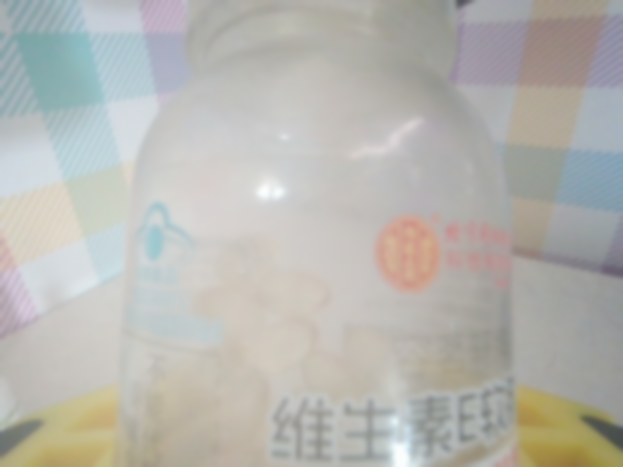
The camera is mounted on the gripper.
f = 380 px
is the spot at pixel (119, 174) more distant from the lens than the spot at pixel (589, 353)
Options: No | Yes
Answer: Yes
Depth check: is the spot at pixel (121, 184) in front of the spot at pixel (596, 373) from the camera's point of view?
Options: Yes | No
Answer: No
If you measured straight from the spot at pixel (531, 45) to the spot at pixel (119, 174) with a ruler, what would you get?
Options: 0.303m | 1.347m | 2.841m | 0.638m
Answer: 0.638m
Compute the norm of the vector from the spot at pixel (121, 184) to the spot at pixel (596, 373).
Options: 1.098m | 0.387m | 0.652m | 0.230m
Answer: 0.652m
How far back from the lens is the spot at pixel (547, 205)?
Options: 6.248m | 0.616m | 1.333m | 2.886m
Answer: 0.616m
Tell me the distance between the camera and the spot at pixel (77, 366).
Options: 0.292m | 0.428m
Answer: 0.428m
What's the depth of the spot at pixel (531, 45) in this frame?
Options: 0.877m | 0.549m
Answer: 0.549m
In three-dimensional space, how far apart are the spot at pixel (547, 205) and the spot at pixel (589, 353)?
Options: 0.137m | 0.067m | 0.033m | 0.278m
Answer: 0.278m
